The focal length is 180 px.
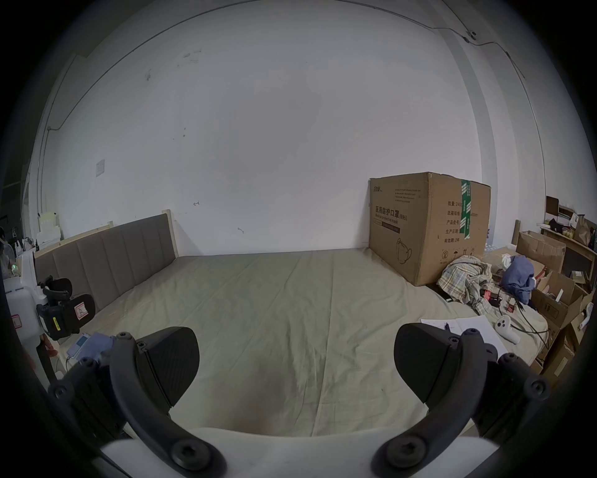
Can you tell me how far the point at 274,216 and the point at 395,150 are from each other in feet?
3.285

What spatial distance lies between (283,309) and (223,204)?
0.886m

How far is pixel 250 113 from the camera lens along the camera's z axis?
0.987 meters

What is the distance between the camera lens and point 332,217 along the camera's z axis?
1.195 metres

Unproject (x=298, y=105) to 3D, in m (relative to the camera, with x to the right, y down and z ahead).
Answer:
(-0.002, -0.904, 0.978)

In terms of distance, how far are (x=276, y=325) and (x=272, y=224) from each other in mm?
786

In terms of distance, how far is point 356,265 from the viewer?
0.928 meters

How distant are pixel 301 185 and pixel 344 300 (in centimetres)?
79.0

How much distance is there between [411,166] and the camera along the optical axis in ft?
3.518

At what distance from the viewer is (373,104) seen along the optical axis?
0.955 metres

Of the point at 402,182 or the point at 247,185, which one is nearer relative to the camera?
the point at 402,182

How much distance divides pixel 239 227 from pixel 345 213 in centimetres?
75.0

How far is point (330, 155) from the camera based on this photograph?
1082mm

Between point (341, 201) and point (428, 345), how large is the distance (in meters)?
1.179

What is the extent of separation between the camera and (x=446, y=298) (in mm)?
525

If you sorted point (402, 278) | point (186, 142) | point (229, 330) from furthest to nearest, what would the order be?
point (186, 142), point (402, 278), point (229, 330)

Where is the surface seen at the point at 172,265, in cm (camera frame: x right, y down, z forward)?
(-88.0, 18.0, 102.3)

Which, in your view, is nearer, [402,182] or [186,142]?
[402,182]

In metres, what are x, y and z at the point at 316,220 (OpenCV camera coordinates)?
(0.121, -0.130, 1.199)

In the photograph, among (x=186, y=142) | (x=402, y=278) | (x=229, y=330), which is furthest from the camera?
(x=186, y=142)

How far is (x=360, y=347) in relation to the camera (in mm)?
400

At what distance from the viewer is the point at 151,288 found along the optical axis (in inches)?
27.08
